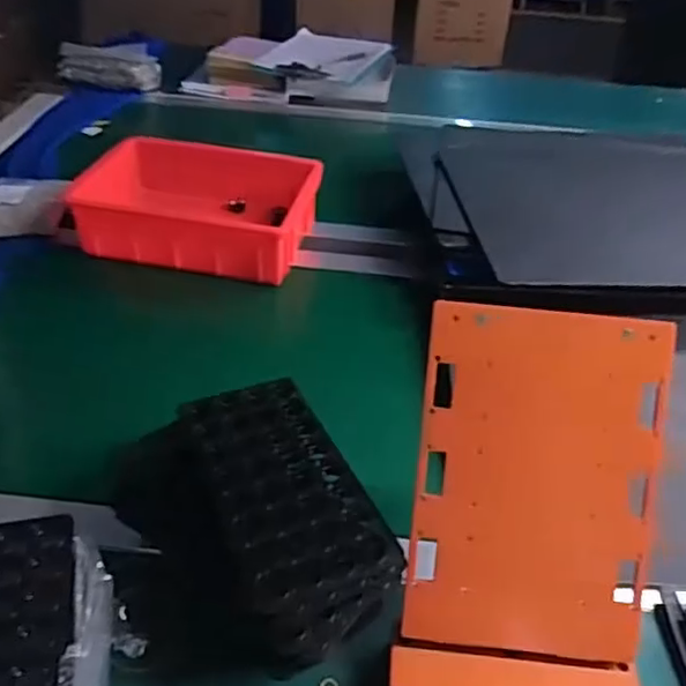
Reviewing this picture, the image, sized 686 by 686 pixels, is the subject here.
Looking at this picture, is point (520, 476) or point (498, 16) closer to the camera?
point (520, 476)

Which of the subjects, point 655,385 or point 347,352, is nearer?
point 655,385

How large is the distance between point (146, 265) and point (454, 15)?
1.850 m

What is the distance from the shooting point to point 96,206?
804 millimetres

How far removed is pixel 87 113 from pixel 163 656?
3.140 ft

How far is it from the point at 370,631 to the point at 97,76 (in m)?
1.083

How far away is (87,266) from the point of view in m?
0.830

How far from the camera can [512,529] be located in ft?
1.497

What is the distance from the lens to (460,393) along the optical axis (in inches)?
17.82

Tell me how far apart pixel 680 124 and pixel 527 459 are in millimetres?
1190

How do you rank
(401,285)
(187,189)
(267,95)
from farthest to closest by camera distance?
(267,95) → (187,189) → (401,285)

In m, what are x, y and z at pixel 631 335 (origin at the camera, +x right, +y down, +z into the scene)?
(0.190, -0.005, 0.443)

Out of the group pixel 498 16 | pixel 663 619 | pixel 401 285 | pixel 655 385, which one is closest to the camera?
pixel 655 385

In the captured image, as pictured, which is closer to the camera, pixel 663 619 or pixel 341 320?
pixel 663 619

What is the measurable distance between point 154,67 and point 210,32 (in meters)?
1.282

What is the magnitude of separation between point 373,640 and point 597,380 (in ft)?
0.814

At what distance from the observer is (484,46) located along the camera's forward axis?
7.619ft

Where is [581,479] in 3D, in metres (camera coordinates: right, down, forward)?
(0.160, 0.092, 0.451)

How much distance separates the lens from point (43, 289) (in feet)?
2.636

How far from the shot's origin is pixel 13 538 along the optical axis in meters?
0.446

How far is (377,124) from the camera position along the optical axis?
126.9cm

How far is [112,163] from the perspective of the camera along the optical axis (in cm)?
89.8

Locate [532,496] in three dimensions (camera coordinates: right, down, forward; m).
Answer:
(0.128, 0.103, 0.453)
